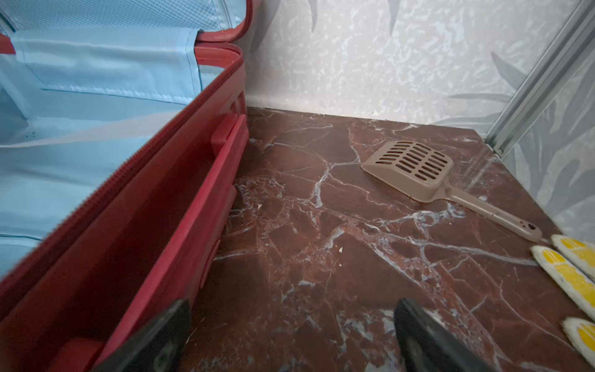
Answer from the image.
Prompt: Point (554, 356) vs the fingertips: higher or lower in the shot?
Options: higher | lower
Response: lower

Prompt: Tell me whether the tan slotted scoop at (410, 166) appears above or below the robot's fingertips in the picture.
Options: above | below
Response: above

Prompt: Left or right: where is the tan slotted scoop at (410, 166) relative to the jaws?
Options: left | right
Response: right

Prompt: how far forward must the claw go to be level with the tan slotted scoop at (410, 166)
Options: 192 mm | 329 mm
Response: 192 mm

